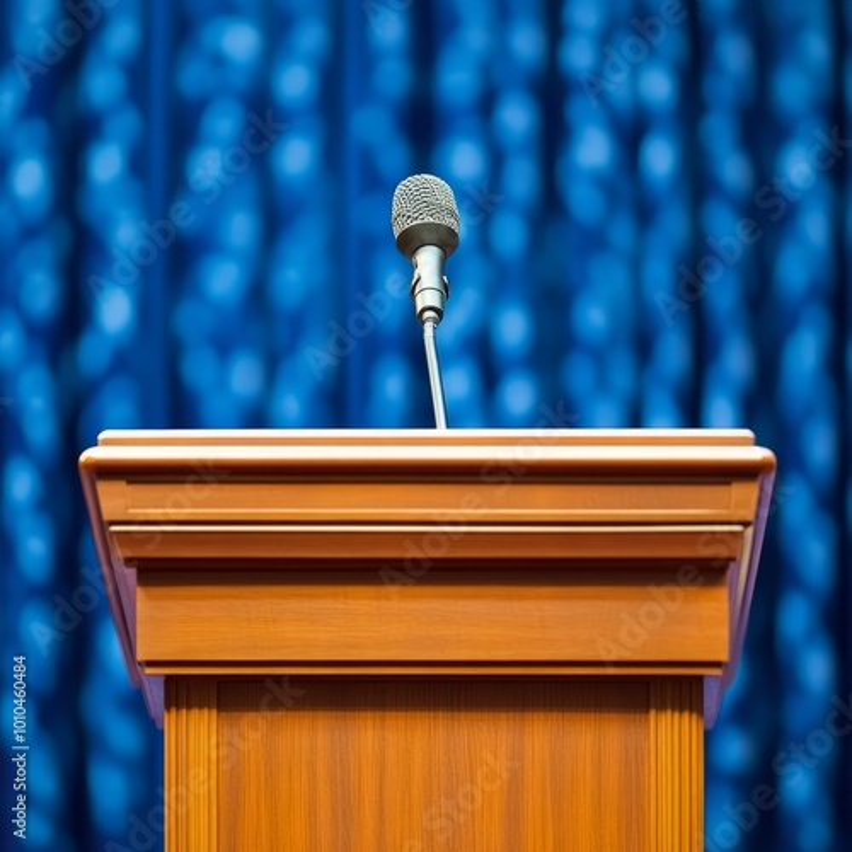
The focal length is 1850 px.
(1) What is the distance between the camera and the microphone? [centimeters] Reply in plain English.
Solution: The estimated depth of the microphone from the camera is 177 centimetres.
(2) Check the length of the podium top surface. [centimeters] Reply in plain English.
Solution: The longest side of the podium top surface is approximately 51 centimetres.
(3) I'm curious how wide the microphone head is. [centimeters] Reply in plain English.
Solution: Side to side, the width of the microphone head is about 7 centimetres.
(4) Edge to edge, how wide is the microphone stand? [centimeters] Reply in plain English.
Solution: The true width of the microphone stand is 1 centimetre.
